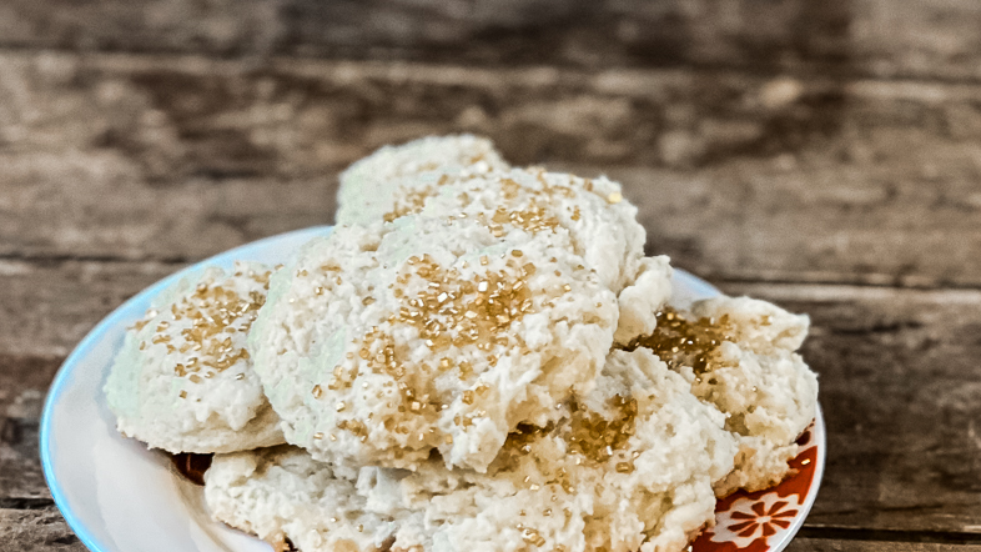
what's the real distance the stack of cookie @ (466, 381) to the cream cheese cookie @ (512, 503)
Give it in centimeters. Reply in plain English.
approx 2.8 cm
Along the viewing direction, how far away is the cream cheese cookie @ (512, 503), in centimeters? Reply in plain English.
About 39.9 cm.
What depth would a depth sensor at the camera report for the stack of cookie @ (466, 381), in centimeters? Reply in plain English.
Looks like 39.6 cm.
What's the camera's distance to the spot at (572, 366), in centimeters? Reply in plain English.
39.7 cm from the camera.
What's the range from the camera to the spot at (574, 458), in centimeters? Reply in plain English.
Estimated at 40.6 cm.
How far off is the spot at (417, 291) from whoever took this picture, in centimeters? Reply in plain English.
About 41.2 cm from the camera.
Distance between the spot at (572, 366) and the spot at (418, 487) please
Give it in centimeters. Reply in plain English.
That's roughly 4.4 cm.
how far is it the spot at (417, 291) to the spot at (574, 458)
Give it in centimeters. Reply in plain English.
It comes to 5.2 cm.
